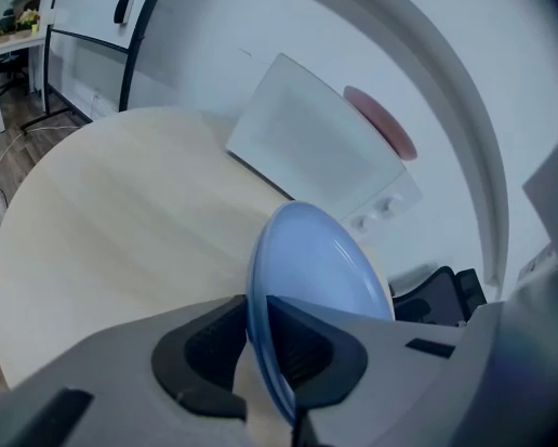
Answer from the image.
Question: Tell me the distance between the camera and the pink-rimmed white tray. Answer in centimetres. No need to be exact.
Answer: This photo doesn't show any pink-rimmed white tray.

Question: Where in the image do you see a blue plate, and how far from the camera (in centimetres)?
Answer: <324, 265>, 20cm

